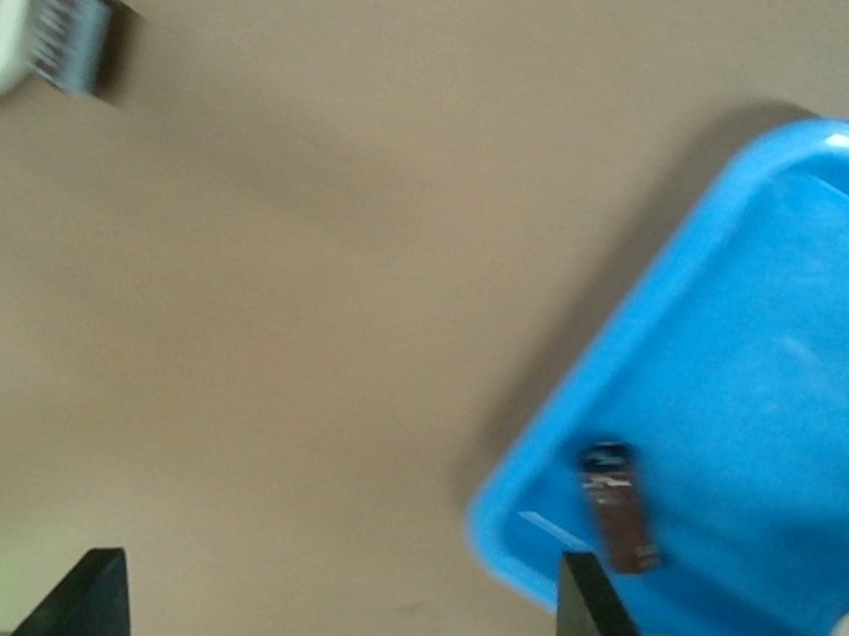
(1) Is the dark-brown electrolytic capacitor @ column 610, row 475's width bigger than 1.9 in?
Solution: no
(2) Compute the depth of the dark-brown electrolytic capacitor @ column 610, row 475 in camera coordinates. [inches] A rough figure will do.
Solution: Somewhere near 14 in.
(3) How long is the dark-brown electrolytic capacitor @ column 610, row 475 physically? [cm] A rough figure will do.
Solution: I'd guess 7 cm.
